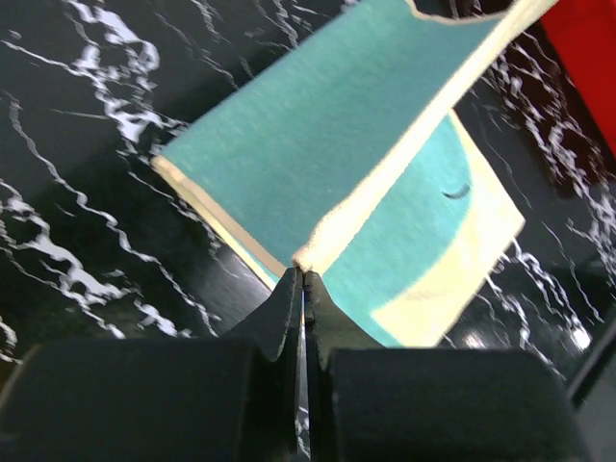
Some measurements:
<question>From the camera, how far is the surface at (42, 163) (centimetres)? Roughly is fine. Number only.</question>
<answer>25</answer>
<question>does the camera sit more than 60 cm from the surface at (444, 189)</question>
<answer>No</answer>
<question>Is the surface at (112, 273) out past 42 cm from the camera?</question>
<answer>No</answer>
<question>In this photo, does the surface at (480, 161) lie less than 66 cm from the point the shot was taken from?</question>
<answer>Yes</answer>
